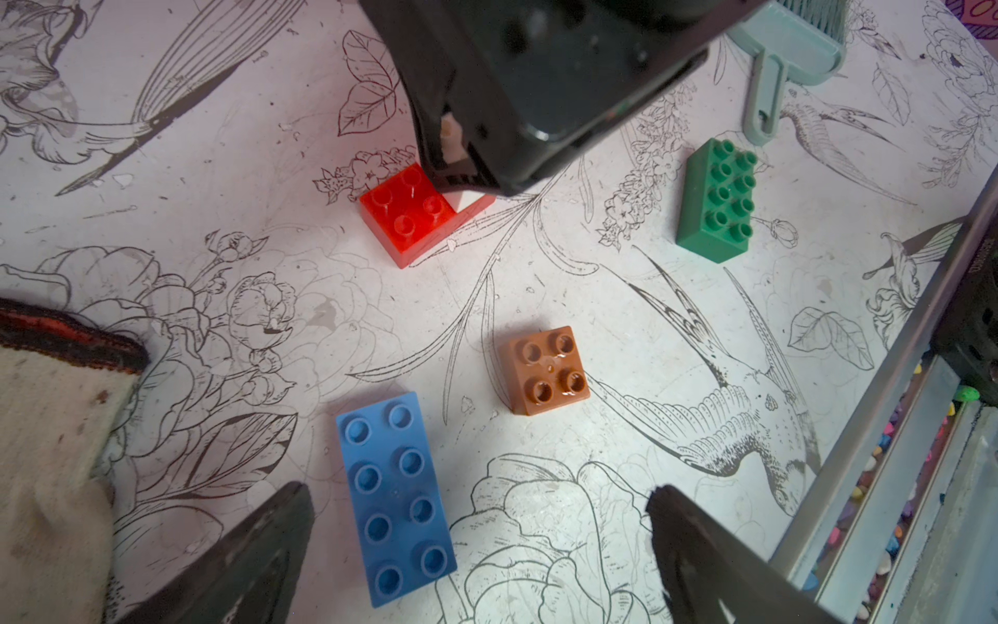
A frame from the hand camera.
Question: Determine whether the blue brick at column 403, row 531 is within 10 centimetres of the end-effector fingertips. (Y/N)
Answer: Y.

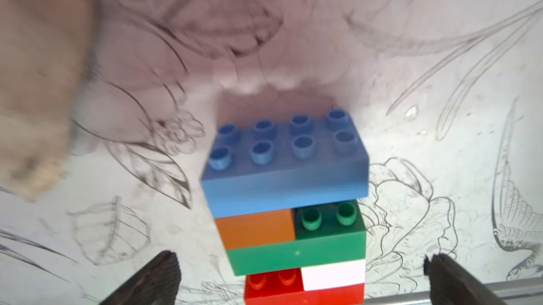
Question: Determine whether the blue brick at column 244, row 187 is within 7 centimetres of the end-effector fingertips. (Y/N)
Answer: Y.

